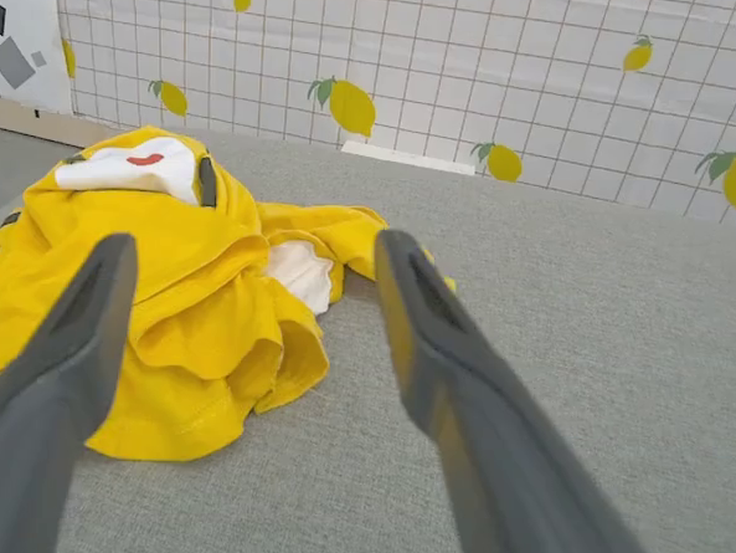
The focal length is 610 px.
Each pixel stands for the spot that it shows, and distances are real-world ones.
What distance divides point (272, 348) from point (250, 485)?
0.06 metres

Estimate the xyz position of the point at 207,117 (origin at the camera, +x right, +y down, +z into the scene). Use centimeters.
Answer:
(-28.6, -28.8, 104.6)

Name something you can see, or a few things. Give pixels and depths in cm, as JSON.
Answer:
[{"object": "garment", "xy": [174, 305], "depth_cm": 25.0}]

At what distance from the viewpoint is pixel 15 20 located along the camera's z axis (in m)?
0.99

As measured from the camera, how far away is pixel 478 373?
0.277 feet

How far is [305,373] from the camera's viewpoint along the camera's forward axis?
287 millimetres

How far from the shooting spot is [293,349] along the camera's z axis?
0.922 ft

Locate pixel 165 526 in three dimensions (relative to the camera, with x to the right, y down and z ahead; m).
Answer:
(-0.078, 0.097, 0.234)

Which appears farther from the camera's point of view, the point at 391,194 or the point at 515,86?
the point at 515,86

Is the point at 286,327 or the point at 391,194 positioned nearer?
the point at 286,327

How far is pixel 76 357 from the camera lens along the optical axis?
0.08m

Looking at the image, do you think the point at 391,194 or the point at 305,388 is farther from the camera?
the point at 391,194

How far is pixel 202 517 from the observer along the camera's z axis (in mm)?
240

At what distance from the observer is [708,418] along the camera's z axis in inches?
12.59

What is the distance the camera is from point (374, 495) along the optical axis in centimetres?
25.9

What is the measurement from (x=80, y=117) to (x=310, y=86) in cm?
48.6

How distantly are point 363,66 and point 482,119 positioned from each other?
0.661 ft

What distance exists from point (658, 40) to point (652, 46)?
0.01 m
